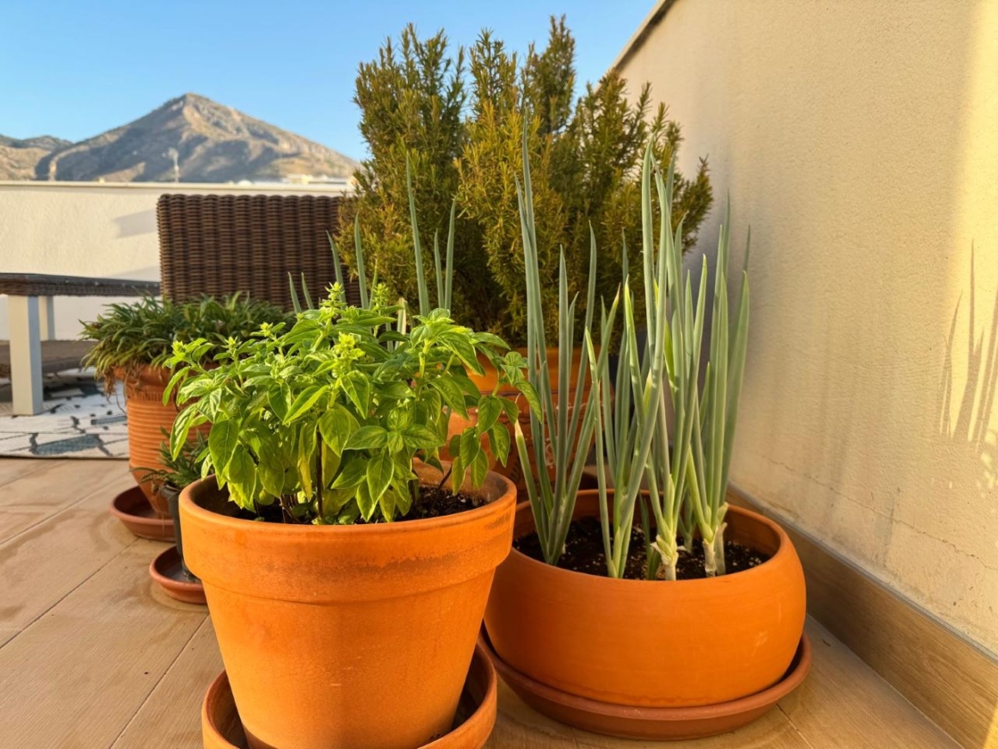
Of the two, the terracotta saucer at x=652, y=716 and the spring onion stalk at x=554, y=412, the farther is the spring onion stalk.
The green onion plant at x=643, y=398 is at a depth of 73.9 cm.
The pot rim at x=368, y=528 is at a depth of 56.5 cm.
